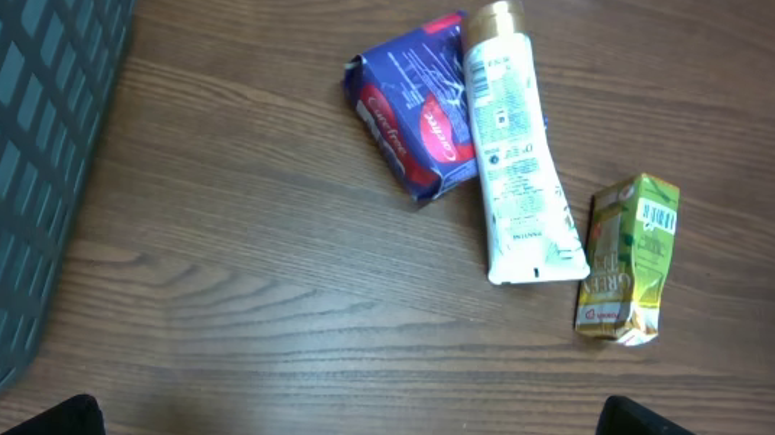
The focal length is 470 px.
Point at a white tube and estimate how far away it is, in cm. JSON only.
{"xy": [534, 242], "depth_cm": 35.9}
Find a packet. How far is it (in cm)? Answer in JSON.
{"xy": [634, 220], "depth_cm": 37.3}
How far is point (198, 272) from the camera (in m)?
0.36
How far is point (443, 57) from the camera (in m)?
0.37
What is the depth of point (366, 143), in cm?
40.9
